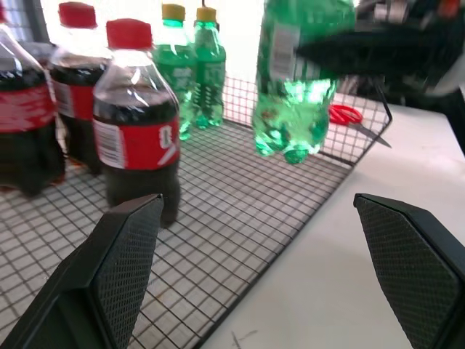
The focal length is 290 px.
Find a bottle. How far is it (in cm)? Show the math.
Position in the image: (291, 88)
Opposite edges: (256, 74), (337, 83)
Size in the image = √((337 - 256)² + (83 - 74)²) = 81 px
Physical size ≈ 5.4 cm
Distance from the camera = focal length · physical size / size in the image = 290 · 5.4 / 81 = 19.3 cm
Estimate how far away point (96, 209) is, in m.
0.259
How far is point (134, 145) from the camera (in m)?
0.195
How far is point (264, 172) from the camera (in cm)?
33.9
